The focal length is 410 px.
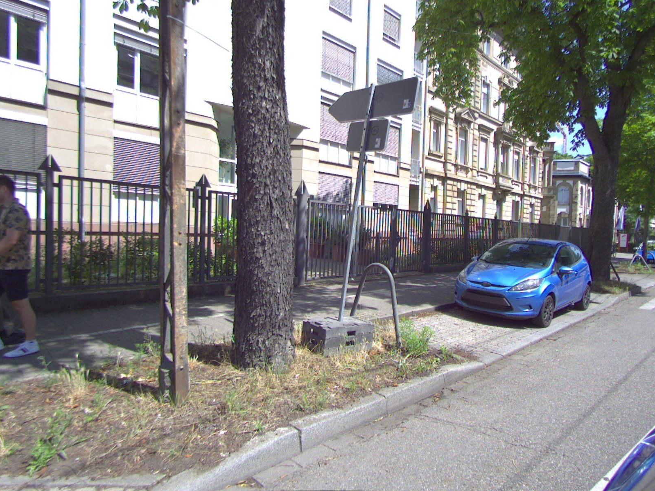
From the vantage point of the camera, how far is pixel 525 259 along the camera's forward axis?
780 cm

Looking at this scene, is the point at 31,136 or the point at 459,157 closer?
the point at 31,136

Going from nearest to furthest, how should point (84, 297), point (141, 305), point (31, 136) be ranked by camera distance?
point (84, 297), point (141, 305), point (31, 136)

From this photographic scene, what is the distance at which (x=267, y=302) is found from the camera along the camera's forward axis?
287 inches

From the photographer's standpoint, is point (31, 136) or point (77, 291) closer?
point (77, 291)

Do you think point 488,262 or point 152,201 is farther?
point 152,201

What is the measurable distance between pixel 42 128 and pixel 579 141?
1503 centimetres

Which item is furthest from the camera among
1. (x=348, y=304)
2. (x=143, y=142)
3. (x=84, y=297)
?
(x=143, y=142)

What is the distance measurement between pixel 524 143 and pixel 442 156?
1259cm

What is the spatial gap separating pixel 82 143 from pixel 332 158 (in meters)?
10.1

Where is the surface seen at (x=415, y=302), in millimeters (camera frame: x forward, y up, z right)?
(7995, -1076, 1736)

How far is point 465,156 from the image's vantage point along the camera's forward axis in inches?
1050

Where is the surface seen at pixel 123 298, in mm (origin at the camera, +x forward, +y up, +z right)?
(6715, -832, -3371)

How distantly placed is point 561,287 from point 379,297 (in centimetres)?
332

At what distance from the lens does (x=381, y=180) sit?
20643mm

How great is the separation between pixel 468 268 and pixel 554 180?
145 feet

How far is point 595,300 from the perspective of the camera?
972 centimetres

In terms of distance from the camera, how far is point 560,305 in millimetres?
7429

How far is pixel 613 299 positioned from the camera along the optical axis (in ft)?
32.3

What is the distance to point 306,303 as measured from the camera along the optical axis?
24.3ft

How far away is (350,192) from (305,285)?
10.4 meters

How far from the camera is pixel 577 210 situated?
4444cm

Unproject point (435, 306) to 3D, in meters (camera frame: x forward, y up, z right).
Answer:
(7.81, -1.12, 2.08)
